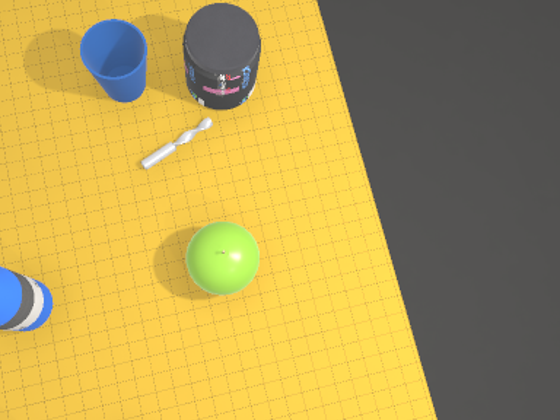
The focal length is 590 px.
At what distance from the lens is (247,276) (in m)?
0.65

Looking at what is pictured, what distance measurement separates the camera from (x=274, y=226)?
727 mm

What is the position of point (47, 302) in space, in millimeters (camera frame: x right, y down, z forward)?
(-260, 103, 653)

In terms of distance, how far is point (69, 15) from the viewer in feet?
2.49

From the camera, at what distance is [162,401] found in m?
0.67

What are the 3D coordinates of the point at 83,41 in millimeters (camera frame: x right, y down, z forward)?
(-220, -189, 657)

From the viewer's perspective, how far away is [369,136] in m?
1.47

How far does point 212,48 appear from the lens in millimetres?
648

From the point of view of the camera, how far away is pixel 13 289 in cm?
54.3

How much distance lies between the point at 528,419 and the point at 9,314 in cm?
121.4

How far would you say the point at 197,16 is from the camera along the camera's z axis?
2.149 ft

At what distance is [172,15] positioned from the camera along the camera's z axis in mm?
774

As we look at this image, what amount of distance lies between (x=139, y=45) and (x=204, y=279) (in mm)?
285

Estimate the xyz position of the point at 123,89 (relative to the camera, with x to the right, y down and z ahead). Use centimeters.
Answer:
(-18.4, -14.1, 68.9)
